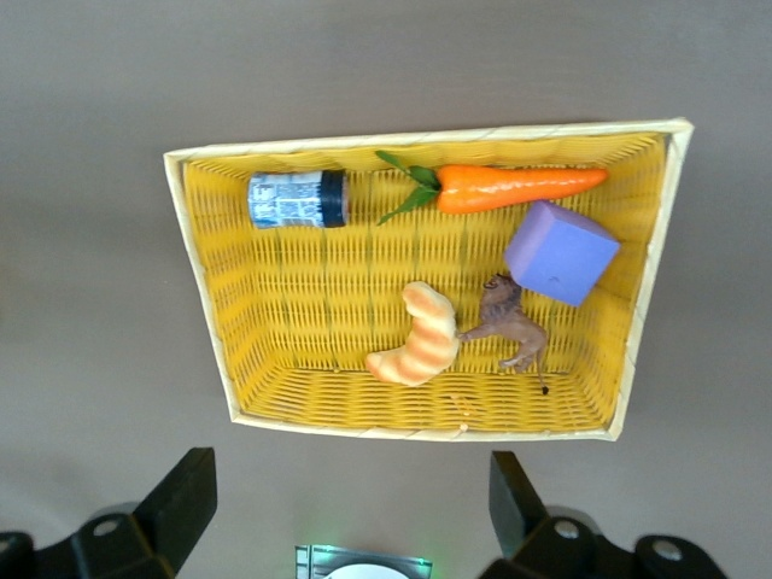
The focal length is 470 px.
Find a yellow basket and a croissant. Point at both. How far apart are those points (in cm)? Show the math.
Yellow basket: pixel (302, 300), depth ≈ 47.8 cm
Croissant: pixel (430, 350), depth ≈ 44.7 cm
Difference across the image ≈ 13.6 cm
Depth difference = 47.8 − 44.7 = 3.1 cm
Total distance = √(difference across the image² + depth difference²) = √(13.6² + 3.1²) = 13.9 cm
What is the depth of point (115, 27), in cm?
38.2
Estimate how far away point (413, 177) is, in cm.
39.6
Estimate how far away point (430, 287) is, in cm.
45.0
